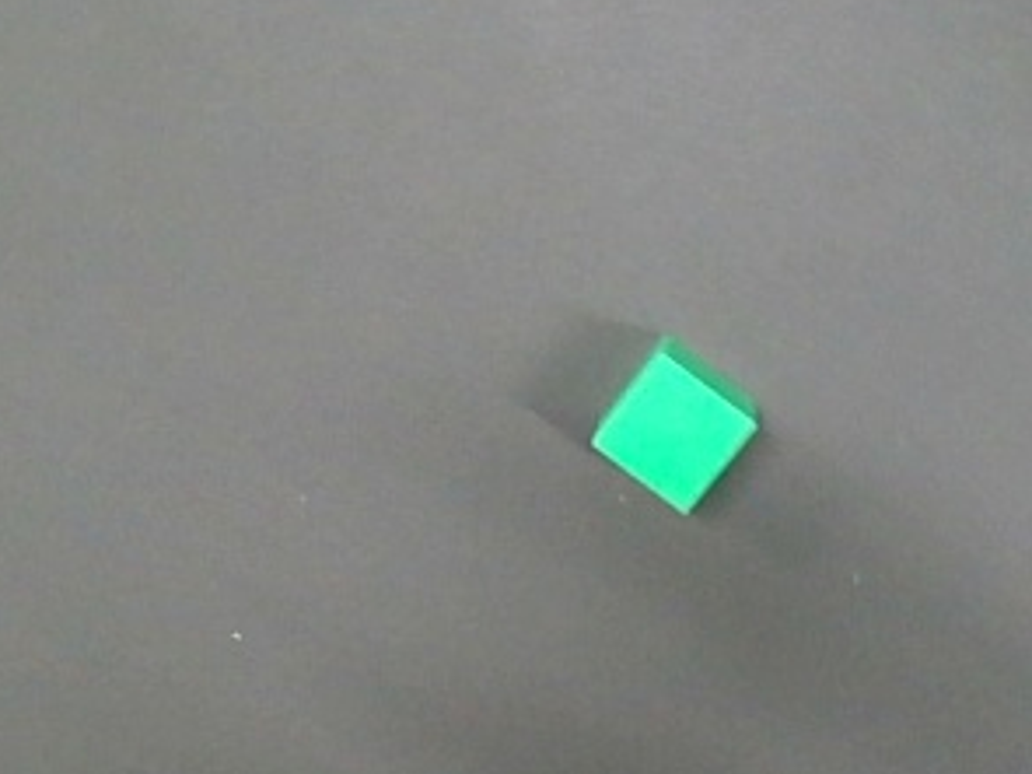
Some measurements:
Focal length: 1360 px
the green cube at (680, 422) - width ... 4 cm.
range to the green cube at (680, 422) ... 42 cm.
